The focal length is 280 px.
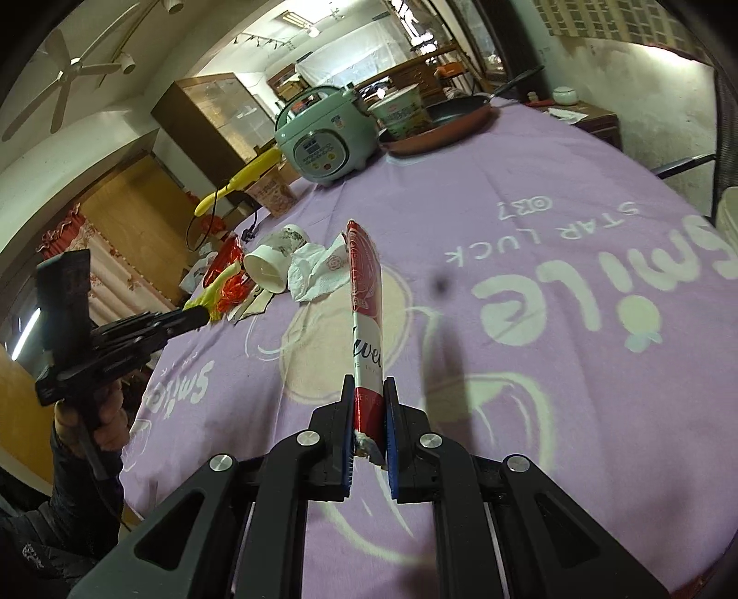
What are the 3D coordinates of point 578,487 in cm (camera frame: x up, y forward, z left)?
(-8.6, 9.2, -10.4)

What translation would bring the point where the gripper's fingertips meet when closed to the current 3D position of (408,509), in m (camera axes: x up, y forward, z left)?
(-0.075, 0.005, -0.021)

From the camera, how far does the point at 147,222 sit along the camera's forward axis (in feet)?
5.57

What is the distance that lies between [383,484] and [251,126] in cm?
329.3

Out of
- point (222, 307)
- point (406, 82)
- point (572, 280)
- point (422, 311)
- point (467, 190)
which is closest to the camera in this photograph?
point (572, 280)

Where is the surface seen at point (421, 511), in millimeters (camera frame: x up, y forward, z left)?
(-111, 130, -29)

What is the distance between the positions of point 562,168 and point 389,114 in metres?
0.33

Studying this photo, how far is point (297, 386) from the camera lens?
0.817ft

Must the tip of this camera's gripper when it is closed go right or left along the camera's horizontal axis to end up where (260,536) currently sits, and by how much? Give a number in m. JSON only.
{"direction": "left", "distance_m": 0.023}

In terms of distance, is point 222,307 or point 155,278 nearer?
point 222,307

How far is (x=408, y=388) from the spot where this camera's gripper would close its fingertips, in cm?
6.7

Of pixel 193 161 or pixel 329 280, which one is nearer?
pixel 329 280

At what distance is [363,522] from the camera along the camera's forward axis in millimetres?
140

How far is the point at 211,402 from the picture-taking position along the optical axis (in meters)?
0.32

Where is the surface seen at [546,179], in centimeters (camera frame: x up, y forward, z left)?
(14.7, 24.0, -19.1)

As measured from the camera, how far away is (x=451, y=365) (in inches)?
7.20

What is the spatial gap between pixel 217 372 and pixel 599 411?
0.42 meters

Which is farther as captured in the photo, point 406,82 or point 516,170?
point 406,82

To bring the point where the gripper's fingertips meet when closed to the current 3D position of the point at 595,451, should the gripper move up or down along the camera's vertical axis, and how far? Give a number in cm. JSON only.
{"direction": "down", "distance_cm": 3.4}

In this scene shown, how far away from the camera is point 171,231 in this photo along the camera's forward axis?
6.316 ft

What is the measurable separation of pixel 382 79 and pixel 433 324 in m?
1.29

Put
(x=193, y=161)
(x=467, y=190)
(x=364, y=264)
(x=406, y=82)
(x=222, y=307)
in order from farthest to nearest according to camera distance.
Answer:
1. (x=193, y=161)
2. (x=406, y=82)
3. (x=222, y=307)
4. (x=467, y=190)
5. (x=364, y=264)

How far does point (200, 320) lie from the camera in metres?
0.22

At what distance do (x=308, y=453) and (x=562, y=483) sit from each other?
0.414 feet

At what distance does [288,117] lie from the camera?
53.2 cm

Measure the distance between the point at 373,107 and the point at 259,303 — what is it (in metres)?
0.41

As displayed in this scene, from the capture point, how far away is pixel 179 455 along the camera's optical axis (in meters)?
0.29
